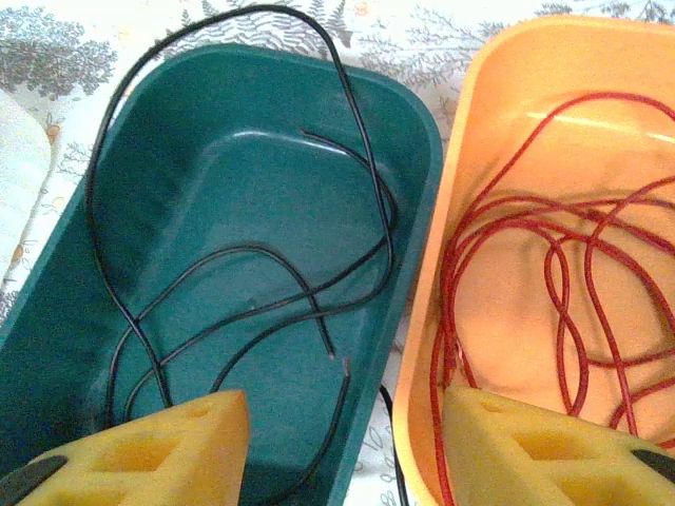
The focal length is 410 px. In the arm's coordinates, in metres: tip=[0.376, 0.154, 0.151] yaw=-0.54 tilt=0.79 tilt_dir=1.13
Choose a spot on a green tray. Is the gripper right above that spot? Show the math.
Green tray: pixel (84, 316)
Spot straight below the gripper: (362, 405)
Error right in the picture ≈ -0.146 m
Error up in the picture ≈ 0.045 m
Picture right, in the arm's axes = (cos(yaw), sin(yaw)) = (cos(-0.54), sin(-0.54)) = (0.858, -0.514)
Picture up, in the arm's axes = (-sin(yaw), cos(yaw)) = (0.514, 0.858)
Move = error right × picture right + error up × picture up = -0.146 × (0.858, -0.514) + 0.045 × (0.514, 0.858) = (-0.102, 0.114) m
New position = tip + move = (0.376, 0.154) + (-0.102, 0.114) = (0.274, 0.268) m
Distance to move = √((-0.102)² + 0.114²) = 0.153 m
Lined up (within 0.02 m)? 0.153 ≥ 0.02, so no
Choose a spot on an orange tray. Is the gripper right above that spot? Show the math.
Orange tray: pixel (475, 95)
Spot straight below the gripper: (362, 405)
Error right in the picture ≈ 0.061 m
Error up in the picture ≈ 0.146 m
Picture right, in the arm's axes = (cos(yaw), sin(yaw)) = (cos(-0.54), sin(-0.54)) = (0.858, -0.514)
Picture up, in the arm's axes = (-sin(yaw), cos(yaw)) = (0.514, 0.858)
Move = error right × picture right + error up × picture up = 0.061 × (0.858, -0.514) + 0.146 × (0.514, 0.858) = (0.127, 0.094) m
New position = tip + move = (0.376, 0.154) + (0.127, 0.094) = (0.503, 0.248) m
Distance to move = √(0.127² + 0.094²) = 0.158 m
Lined up (within 0.02 m)? 0.158 ≥ 0.02, so no
